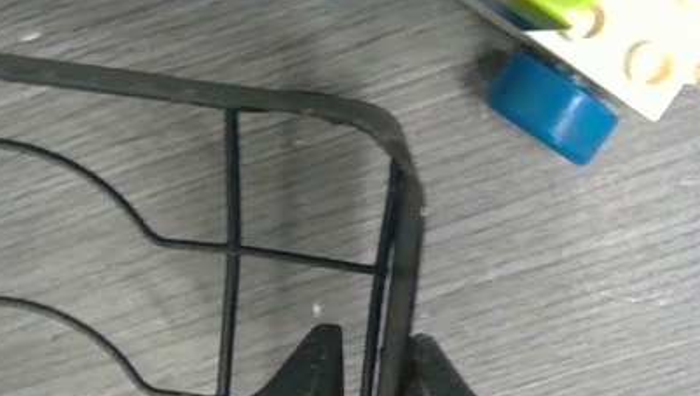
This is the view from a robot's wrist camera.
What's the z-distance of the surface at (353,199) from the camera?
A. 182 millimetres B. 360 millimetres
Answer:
A
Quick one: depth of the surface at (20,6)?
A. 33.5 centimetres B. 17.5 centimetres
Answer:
B
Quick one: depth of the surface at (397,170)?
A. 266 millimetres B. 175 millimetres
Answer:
B
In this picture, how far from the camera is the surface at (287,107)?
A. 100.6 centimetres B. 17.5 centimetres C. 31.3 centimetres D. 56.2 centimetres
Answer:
B
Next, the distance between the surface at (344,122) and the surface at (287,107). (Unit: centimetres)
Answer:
1.4 centimetres
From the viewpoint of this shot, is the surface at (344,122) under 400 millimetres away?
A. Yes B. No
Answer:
A
